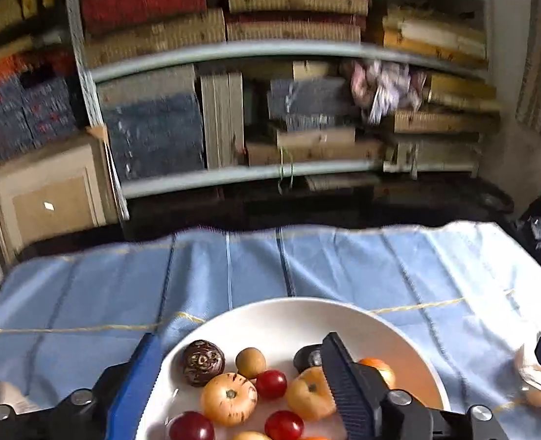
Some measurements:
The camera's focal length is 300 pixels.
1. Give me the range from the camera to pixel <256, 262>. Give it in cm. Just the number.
40.2
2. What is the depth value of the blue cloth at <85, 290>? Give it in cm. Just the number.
35.8
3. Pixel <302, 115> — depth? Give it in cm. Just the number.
119.1
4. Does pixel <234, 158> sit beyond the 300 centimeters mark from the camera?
No
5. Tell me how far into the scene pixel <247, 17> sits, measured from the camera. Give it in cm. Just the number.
96.7
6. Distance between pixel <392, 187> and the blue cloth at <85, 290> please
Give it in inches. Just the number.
52.9
